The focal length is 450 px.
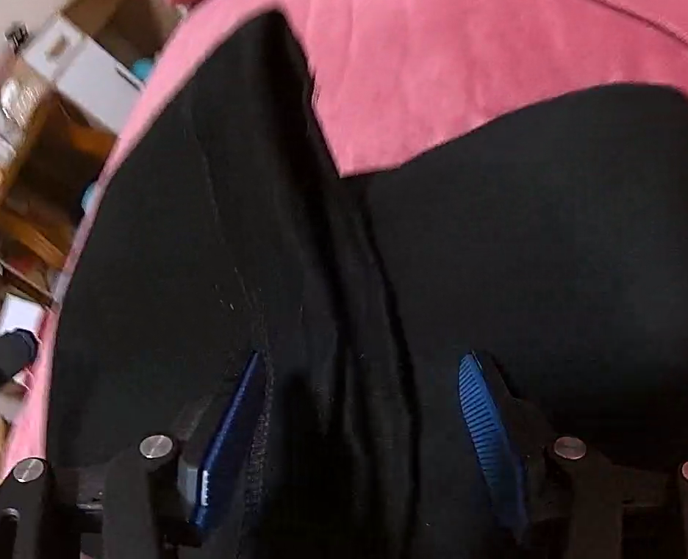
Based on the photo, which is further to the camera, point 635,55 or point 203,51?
point 203,51

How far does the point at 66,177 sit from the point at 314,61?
1626mm

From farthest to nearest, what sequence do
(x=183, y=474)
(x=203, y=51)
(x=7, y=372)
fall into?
(x=203, y=51), (x=7, y=372), (x=183, y=474)

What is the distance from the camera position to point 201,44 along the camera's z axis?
534 mm

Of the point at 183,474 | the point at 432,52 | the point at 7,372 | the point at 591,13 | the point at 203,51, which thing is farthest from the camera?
the point at 203,51

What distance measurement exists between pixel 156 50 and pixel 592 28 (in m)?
2.548

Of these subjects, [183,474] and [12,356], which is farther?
[12,356]

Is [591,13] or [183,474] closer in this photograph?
[183,474]

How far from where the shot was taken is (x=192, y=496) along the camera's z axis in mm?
68

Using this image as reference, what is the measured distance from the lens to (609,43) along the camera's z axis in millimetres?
168

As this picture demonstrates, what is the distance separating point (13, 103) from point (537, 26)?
5.152ft

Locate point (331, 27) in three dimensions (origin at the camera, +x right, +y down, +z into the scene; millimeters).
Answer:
(-11, -204, 324)

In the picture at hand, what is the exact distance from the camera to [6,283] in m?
1.318

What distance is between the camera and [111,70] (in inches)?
57.99

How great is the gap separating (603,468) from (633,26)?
0.208 m

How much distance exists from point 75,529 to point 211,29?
24.81 inches

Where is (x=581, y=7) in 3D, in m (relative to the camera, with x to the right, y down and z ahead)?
(0.128, -0.145, 0.185)

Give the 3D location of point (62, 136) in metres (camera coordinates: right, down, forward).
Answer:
(-1.004, -0.480, 1.308)

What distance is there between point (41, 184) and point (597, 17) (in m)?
1.882

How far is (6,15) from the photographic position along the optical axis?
1.552 meters

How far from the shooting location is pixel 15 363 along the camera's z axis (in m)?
0.148

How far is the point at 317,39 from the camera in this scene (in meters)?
0.326

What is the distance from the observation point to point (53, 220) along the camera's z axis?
1340 millimetres
